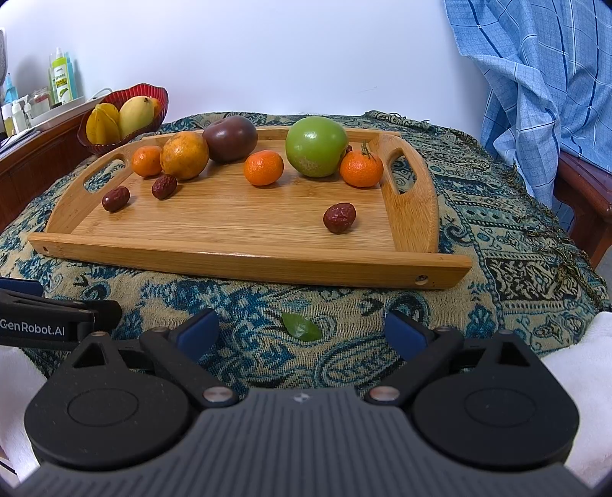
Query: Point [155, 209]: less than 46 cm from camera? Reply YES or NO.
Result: YES.
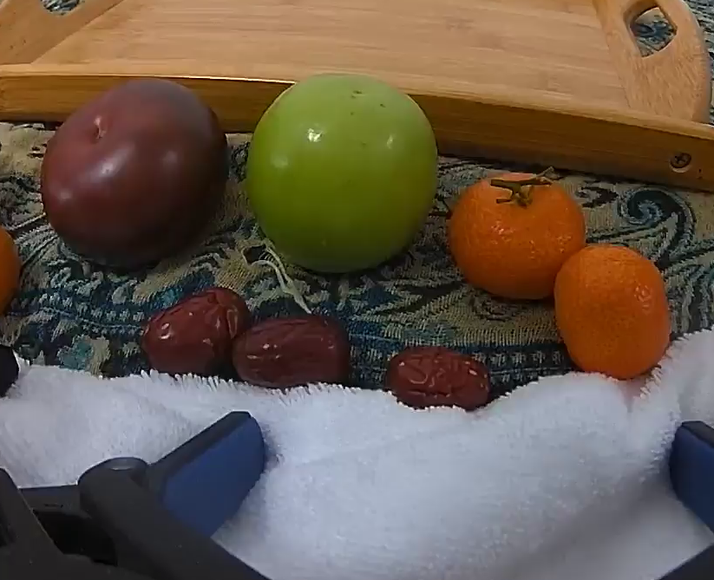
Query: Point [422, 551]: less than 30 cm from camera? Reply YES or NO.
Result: YES.
